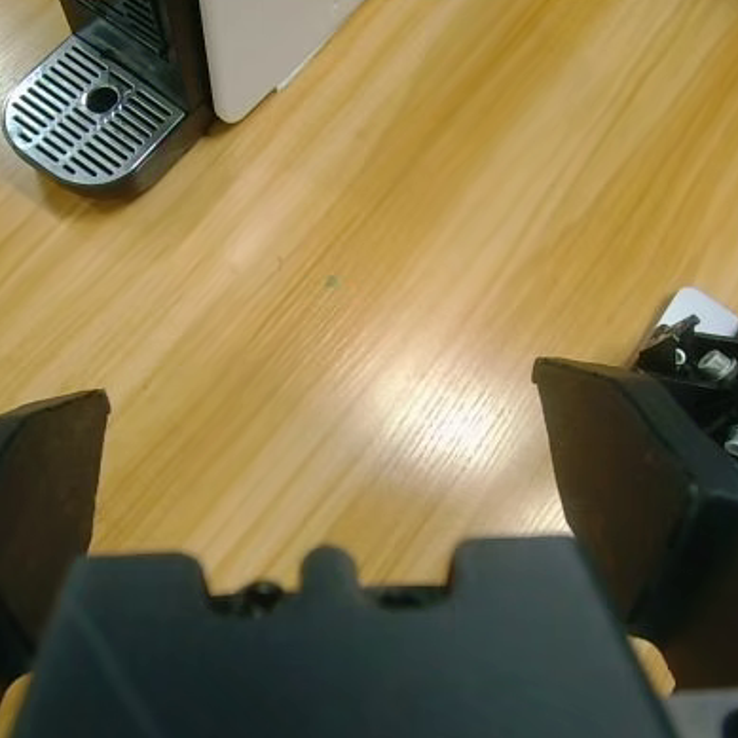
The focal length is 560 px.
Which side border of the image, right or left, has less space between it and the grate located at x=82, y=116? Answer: Left
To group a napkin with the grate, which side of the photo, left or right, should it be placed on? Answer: Left
